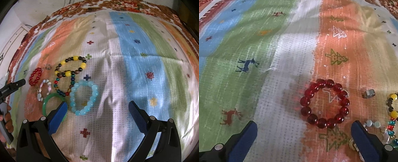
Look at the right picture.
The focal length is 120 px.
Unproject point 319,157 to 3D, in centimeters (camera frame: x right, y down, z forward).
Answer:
(2.5, 9.2, 12.6)

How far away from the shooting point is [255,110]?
146 millimetres

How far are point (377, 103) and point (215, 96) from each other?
10.05 inches

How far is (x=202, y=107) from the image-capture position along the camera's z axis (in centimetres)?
13.7

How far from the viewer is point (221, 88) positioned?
0.155 meters

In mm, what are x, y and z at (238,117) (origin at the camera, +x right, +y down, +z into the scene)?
(-78, 46, 139)

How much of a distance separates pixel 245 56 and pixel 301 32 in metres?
0.114

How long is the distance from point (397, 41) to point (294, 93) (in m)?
0.365

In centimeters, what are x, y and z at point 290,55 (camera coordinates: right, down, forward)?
(-1.3, -4.2, 19.5)

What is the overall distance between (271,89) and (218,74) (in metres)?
0.094

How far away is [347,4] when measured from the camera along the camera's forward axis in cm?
32.5

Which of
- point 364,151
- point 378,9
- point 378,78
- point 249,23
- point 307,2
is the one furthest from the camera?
point 378,9

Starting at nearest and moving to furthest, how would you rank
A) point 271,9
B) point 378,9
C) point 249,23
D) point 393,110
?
point 393,110 → point 249,23 → point 271,9 → point 378,9

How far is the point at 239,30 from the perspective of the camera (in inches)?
8.54

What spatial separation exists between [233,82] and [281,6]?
232 millimetres

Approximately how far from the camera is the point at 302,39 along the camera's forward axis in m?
0.216

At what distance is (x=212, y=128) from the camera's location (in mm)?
126

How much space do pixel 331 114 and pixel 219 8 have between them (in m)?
0.414

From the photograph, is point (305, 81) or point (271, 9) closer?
point (305, 81)

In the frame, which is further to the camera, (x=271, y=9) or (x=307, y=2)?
(x=307, y=2)

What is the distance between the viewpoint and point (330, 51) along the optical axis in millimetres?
212

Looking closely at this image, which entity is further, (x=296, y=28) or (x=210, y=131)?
(x=296, y=28)

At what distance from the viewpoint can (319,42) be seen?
0.716 feet
